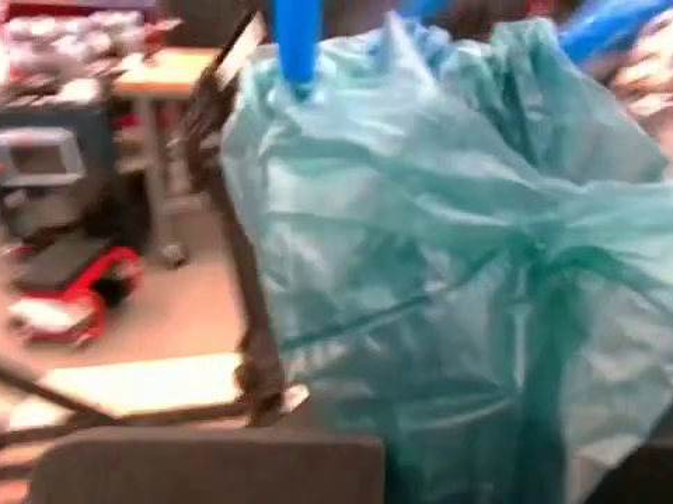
Input: What's the camera depth reading for the point at column 160, row 112?
Output: 7.6 feet.
Input: what depth is the point at column 52, row 161 at
Output: 6.8 feet.
Input: Estimate the real-world distance between the point at column 160, row 112 and the point at column 52, row 161.
Output: 1.8 feet.
Input: Quick sanity check: the point at column 70, row 126 more than 13 feet out from the camera? True or false?
Output: False.
